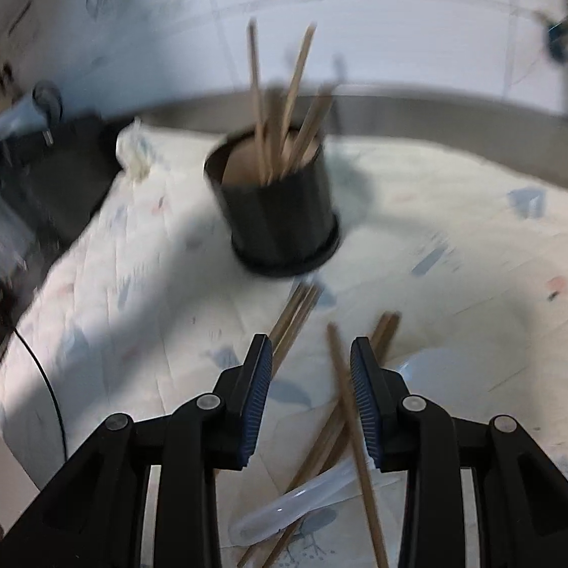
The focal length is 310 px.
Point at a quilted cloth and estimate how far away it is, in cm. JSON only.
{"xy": [535, 285], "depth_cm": 23.7}
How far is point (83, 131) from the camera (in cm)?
37.4
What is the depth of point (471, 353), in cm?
21.7
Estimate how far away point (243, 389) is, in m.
0.083
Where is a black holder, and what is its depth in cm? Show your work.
Pixel: (283, 224)
Endpoints: (223, 213), (329, 191)
Apparent size = sqrt((329 - 223)**2 + (213 - 191)**2) = 108 px
Real size ~ 9.1 cm
Distance from the camera = focal length * real size / apparent size = 310 * 9.1 / 108 = 26.1 cm
